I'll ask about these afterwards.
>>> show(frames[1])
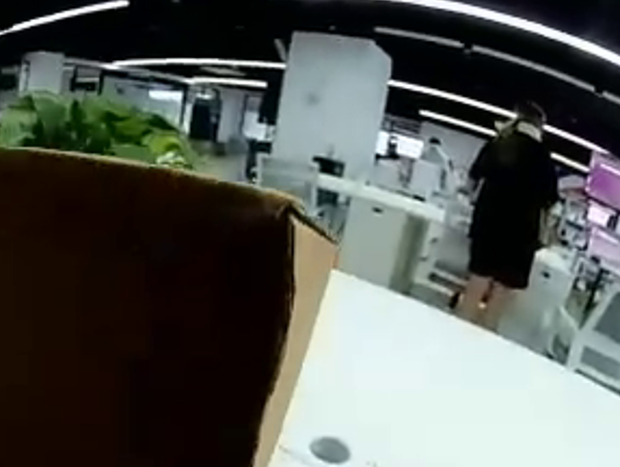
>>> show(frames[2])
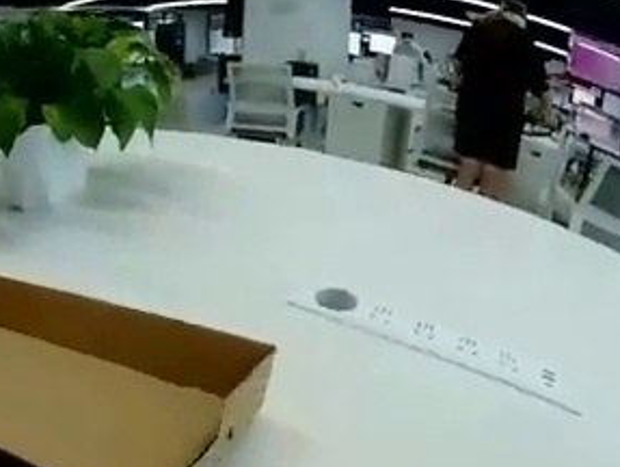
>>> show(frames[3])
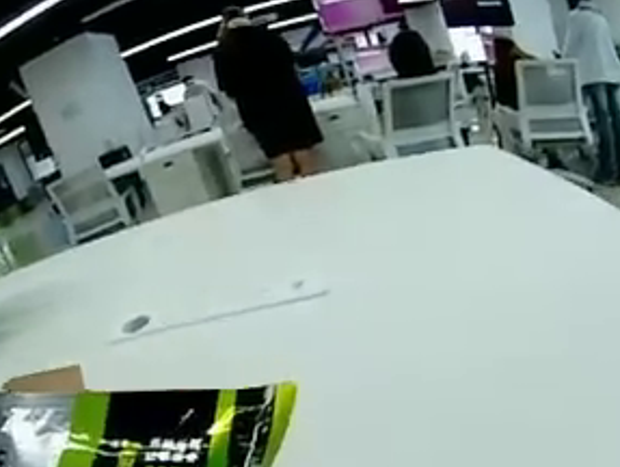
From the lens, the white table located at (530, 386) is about 0.30 m away.
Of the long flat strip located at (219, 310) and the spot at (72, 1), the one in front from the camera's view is the long flat strip located at (219, 310).
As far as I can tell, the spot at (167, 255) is 0.80 m from the camera.
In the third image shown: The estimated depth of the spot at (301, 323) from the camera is 0.46 m.
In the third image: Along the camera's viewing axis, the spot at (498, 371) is 0.33 m out.
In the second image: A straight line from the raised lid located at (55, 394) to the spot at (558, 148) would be 3.17 m long.
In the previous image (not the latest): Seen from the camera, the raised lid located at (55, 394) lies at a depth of 0.20 m.
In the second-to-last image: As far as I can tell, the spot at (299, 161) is 0.93 m from the camera.
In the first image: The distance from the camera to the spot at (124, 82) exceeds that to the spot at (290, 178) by 2.14 m.
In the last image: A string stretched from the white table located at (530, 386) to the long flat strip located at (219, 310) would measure 0.36 m.
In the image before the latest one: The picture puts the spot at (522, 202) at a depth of 2.71 m.
